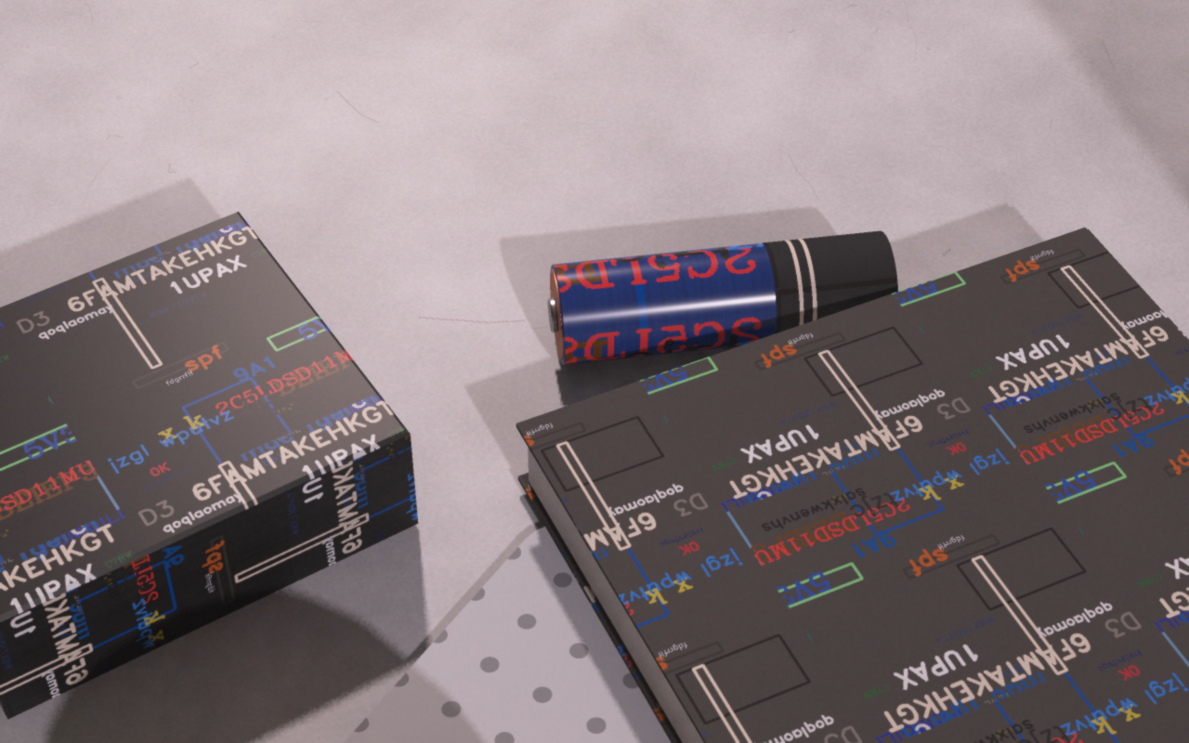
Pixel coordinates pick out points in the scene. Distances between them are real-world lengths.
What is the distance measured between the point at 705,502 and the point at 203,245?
0.116 metres

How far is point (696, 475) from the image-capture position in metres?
0.409

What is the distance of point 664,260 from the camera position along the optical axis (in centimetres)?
44.6

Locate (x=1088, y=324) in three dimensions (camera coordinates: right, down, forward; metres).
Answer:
(0.099, -0.009, 0.437)

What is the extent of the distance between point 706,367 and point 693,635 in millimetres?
65

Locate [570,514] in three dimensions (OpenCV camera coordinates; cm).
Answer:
(-0.4, 2.7, 40.3)

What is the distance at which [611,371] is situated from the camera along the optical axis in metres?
0.453

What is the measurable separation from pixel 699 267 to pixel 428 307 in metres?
0.061

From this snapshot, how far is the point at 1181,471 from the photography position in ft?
1.347

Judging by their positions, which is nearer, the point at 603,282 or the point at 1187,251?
the point at 603,282

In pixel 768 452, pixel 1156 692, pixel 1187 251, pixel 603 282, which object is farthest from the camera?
pixel 1187 251

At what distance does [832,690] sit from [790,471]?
0.050m

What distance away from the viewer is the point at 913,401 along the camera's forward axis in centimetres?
42.2

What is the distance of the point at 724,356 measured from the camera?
1.412 feet

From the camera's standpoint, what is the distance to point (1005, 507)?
1.327ft

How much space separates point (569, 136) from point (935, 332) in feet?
0.365

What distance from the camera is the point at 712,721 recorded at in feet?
1.220

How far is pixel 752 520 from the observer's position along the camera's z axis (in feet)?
1.319

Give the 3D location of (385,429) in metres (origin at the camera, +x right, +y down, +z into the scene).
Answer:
(-0.039, 0.011, 0.405)

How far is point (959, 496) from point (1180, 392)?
0.174ft

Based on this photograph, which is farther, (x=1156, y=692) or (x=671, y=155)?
(x=671, y=155)

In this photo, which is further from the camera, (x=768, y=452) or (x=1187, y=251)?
(x=1187, y=251)

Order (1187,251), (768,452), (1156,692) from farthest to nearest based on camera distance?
(1187,251), (768,452), (1156,692)
